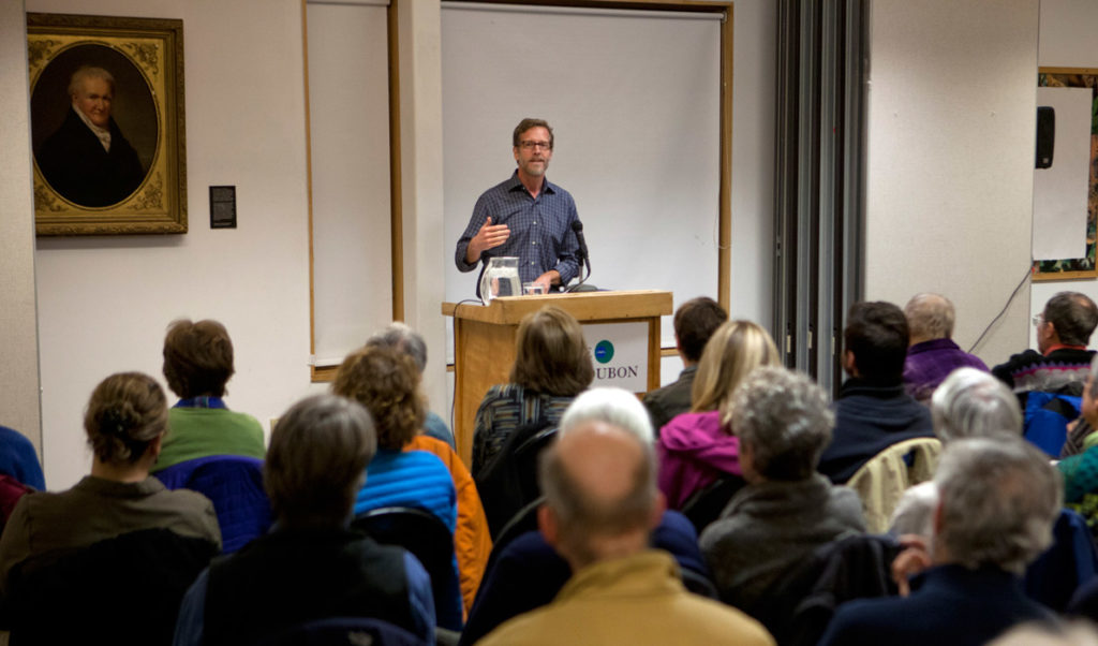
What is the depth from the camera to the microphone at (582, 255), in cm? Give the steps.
Edges: (581, 221), (581, 292)
True span across the line of sight ≈ 35.7 cm
Span in pixels = 292 − 221 = 71 px
Focal length ≈ 1130 px
Depth = focal length × true span ÷ span in pixels = 1130 × 35.7 ÷ 71 = 568.2 cm
